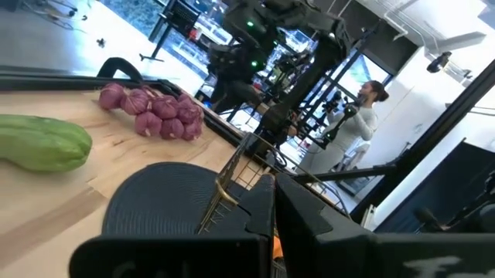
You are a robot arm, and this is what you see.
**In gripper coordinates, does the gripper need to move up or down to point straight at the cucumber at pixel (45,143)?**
down

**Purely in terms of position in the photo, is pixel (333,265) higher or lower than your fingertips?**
lower

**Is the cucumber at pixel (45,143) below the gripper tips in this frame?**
no

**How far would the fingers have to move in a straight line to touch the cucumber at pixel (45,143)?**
roughly 26.9 cm

